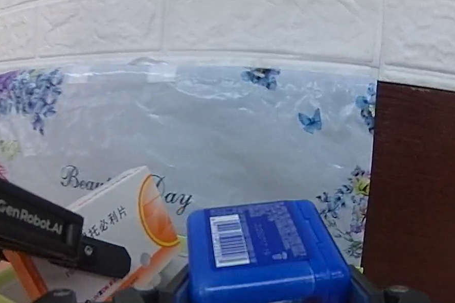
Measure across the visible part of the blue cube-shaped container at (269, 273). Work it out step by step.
Actual span ~ 4.9 cm
Edge pixels: (189, 294), (349, 275)
Span in the image = sqrt((349 - 189)**2 + (294 - 275)**2) = 161 px
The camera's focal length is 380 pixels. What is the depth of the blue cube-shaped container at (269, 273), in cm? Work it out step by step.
Distance from the camera = focal length * actual span / span in the image = 380 * 4.9 / 161 = 11.6 cm
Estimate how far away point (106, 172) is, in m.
0.368
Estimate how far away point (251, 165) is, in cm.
32.0
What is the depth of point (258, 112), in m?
0.307
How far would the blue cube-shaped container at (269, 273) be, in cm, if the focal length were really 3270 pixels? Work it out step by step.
Distance from the camera = focal length * actual span / span in the image = 3270 * 4.9 / 161 = 99.5 cm
